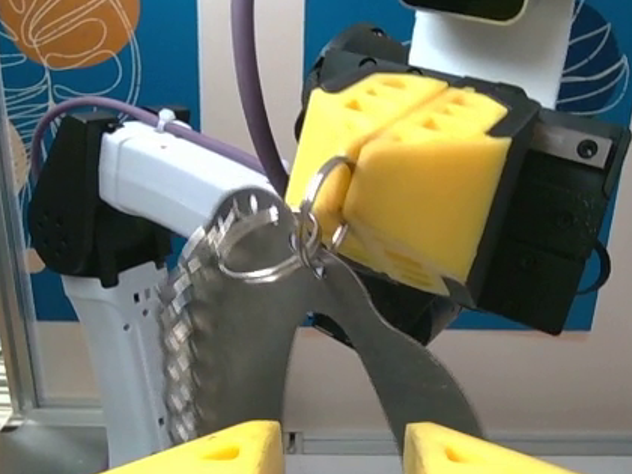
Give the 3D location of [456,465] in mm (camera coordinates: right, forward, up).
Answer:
(18, 75, -29)

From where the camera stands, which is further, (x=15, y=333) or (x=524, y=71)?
(x=15, y=333)

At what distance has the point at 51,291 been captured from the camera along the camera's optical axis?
2.603ft

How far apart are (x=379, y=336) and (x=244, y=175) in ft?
0.80

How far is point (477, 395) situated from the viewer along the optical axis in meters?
0.86

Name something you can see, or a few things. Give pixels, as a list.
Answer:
- keyring (384, 345)

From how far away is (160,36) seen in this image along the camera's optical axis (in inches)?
27.48

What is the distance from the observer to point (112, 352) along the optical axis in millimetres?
451

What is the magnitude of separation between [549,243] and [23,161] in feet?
2.37

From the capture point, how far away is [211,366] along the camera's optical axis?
11.5cm

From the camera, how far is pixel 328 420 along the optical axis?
2.835 ft

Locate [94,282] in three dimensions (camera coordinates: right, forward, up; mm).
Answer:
(-158, 427, -32)

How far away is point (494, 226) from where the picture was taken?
0.14m

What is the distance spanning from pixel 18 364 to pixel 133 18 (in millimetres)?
482

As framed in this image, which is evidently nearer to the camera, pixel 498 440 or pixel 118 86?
pixel 118 86

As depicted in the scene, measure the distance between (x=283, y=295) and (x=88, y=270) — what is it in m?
0.34

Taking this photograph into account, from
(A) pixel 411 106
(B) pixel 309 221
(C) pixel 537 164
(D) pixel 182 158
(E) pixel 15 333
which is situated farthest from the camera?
(E) pixel 15 333

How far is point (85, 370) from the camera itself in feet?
2.73
